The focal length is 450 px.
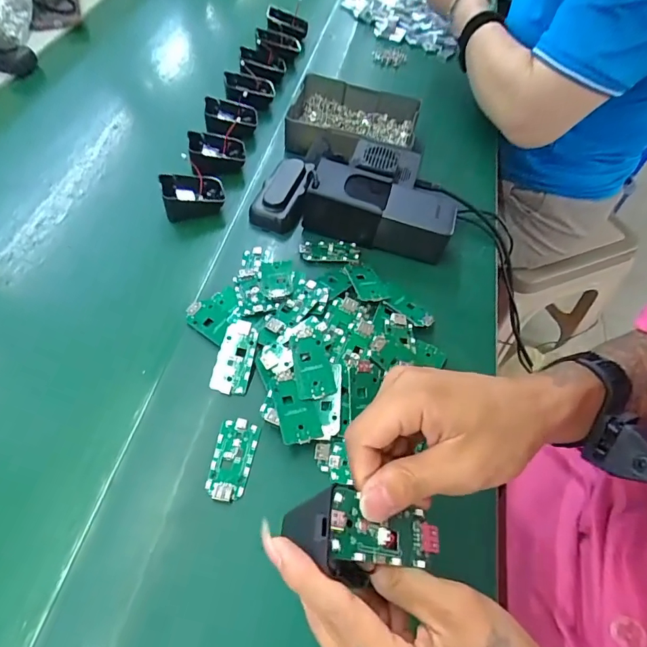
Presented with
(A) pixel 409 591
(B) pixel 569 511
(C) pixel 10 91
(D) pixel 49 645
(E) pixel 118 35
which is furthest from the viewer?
(E) pixel 118 35

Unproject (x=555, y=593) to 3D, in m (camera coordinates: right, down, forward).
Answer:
(0.191, 0.222, 0.371)

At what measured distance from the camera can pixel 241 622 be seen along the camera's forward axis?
0.308 metres

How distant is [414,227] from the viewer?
46.4cm

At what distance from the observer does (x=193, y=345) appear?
41.0 centimetres

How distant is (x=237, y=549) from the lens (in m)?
0.328

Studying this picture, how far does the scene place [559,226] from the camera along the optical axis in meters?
0.771

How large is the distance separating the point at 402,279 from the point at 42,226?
0.402 meters

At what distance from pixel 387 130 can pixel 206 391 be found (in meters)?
0.436

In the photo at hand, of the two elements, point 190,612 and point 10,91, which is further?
point 10,91

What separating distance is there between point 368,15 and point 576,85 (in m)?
0.476

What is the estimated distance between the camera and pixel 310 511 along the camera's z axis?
226 millimetres

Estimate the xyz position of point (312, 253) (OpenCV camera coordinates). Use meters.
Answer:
(-0.012, -0.075, 0.483)

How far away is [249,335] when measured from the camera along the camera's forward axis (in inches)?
15.97

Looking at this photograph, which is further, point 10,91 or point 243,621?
point 10,91

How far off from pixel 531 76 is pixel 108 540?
2.163 ft

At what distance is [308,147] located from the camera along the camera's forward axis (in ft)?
1.865

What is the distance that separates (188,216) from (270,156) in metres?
0.151

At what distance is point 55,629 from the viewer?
0.291m

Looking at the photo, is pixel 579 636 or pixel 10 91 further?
pixel 10 91

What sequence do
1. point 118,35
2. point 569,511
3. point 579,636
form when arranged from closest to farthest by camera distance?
1. point 579,636
2. point 569,511
3. point 118,35

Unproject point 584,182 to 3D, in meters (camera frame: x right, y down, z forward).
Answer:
(0.414, -0.224, 0.716)

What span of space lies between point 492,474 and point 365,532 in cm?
7.0
